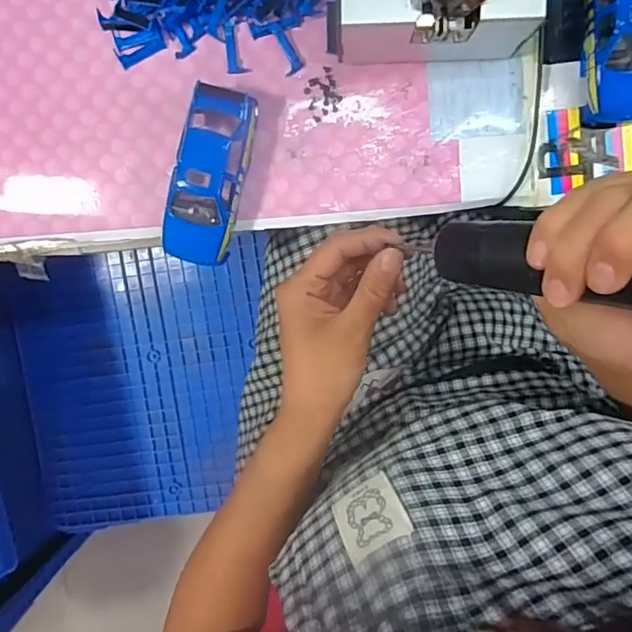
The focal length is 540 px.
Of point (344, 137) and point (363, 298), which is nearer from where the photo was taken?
point (363, 298)

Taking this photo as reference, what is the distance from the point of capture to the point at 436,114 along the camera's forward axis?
0.390 meters

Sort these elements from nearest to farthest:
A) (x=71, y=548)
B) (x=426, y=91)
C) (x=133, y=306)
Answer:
(x=426, y=91) → (x=133, y=306) → (x=71, y=548)

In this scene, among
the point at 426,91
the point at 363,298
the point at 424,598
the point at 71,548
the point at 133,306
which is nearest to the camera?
the point at 424,598

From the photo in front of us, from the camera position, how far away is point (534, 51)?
1.238 ft

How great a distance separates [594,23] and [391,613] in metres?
0.383

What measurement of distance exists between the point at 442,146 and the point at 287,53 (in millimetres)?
135

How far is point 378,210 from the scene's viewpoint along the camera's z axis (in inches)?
16.18

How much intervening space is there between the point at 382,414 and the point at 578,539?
209 millimetres

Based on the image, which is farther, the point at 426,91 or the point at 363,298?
the point at 426,91

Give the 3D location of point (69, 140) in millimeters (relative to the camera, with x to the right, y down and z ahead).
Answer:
(-193, -139, 413)

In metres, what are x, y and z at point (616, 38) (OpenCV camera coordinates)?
(0.202, -0.187, 0.349)

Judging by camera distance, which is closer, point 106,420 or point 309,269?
point 309,269

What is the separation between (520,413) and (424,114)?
222 mm

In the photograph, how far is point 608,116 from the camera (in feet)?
1.254

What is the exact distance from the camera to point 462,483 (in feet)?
1.041

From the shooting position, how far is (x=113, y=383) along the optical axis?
3.086ft

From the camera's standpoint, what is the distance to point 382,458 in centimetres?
34.6

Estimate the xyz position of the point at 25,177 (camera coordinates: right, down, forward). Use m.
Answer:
(-0.229, -0.111, 0.418)

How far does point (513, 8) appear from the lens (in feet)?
1.008

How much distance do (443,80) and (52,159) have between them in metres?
0.307

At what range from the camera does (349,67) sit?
389 mm

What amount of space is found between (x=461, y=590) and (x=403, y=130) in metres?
0.298
